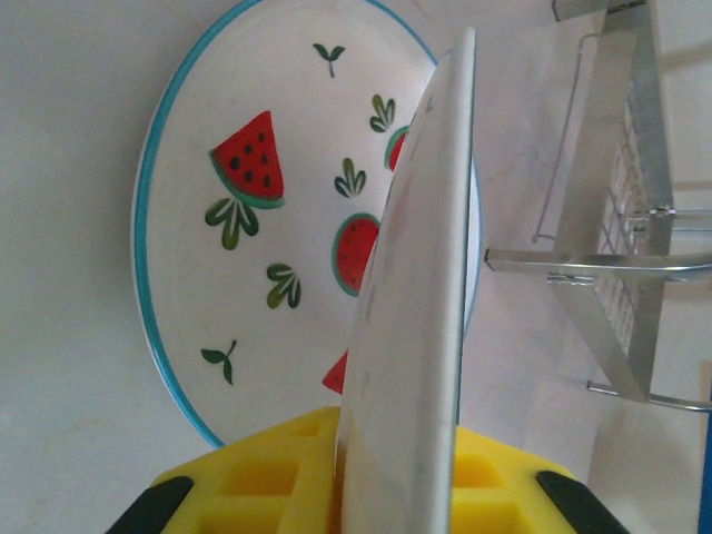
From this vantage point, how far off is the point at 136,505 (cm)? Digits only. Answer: 5.7
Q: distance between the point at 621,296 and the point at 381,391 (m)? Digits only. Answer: 0.568
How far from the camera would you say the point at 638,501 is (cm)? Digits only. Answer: 64.2
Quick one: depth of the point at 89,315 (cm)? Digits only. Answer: 12.9
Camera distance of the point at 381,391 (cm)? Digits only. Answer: 6.1
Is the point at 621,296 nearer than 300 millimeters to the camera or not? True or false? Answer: False
